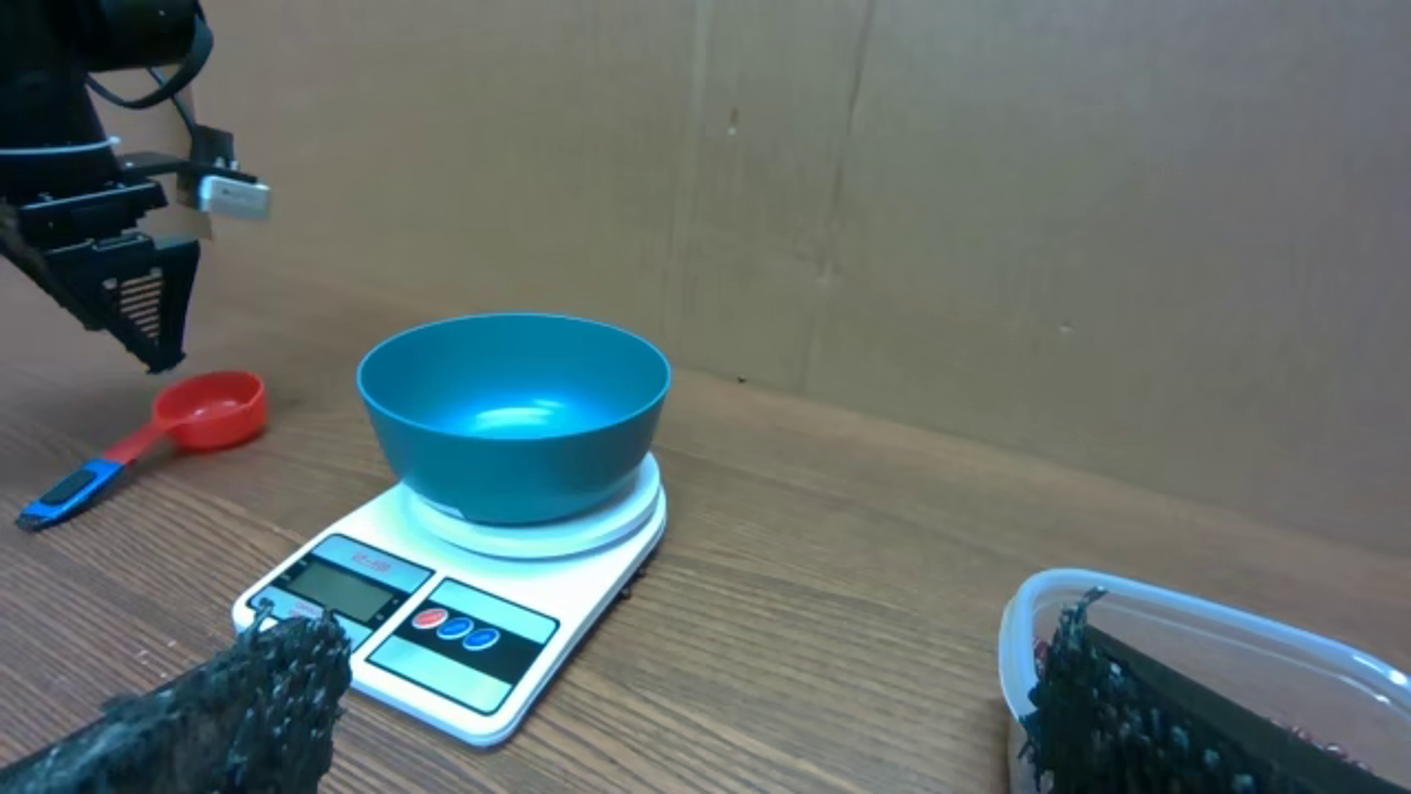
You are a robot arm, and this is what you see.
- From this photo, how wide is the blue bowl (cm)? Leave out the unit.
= 13.8
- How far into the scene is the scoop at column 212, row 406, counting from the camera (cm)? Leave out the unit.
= 49.0
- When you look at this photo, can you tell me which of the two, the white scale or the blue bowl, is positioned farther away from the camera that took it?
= blue bowl
